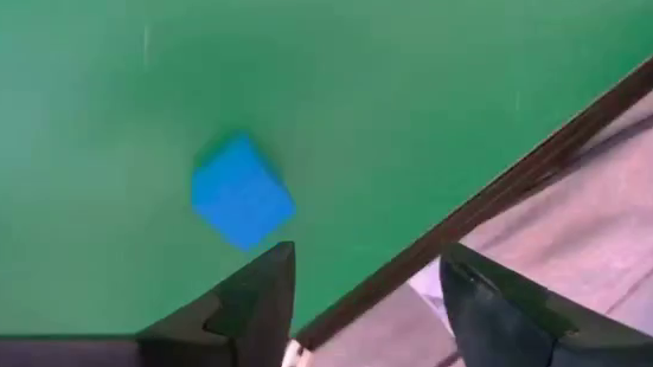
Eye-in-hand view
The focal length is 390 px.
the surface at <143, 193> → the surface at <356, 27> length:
0.12 meters
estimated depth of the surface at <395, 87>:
0.18 meters
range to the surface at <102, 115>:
0.15 meters
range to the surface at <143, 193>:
0.17 meters
